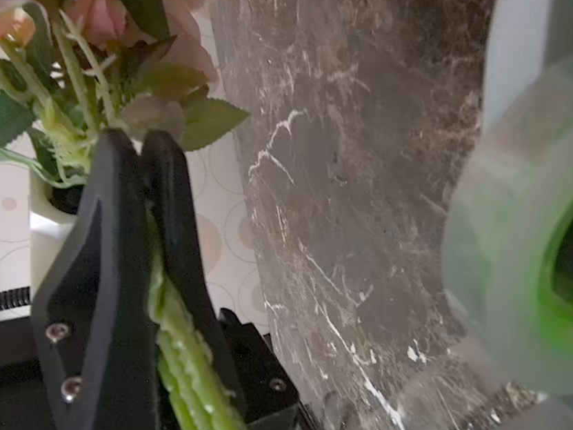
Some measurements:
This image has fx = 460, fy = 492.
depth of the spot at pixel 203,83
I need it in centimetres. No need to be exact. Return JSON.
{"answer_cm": 22}

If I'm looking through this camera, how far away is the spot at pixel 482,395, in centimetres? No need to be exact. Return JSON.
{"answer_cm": 18}

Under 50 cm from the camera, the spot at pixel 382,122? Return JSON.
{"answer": true}

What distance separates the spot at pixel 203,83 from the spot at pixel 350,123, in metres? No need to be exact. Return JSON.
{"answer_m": 0.09}

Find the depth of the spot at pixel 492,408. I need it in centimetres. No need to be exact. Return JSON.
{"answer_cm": 17}

